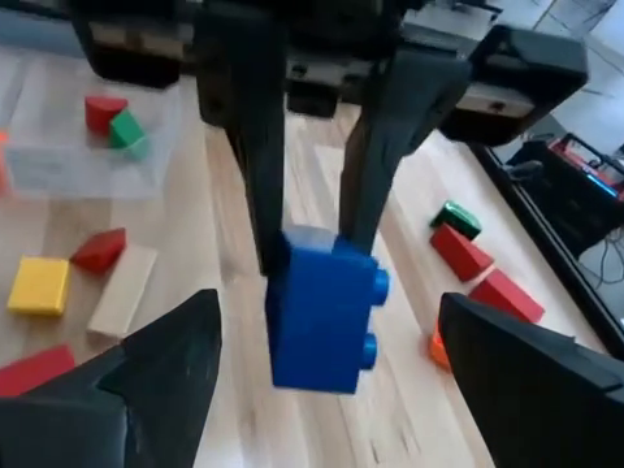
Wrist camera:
- Flicking between left and right images of a stereo camera here, which would appear to jump less: the red block at x=13, y=378 or the blue block at x=329, y=286?
- The red block
- Which direction, left or right, in the image should the blue block at x=329, y=286 be carried to place it onto the small yellow brick at x=39, y=286?
- Left
- Suppose a cable pulls the red block at x=13, y=378 and the blue block at x=329, y=286 toward the lens at the same speed. Does the blue block at x=329, y=286 arrive first?
- Yes
- To close the gap between the blue block at x=329, y=286 and the red block at x=13, y=378 by moving only the blue block at x=329, y=286, which way should the arm slide it in the image, right or left?
- Left
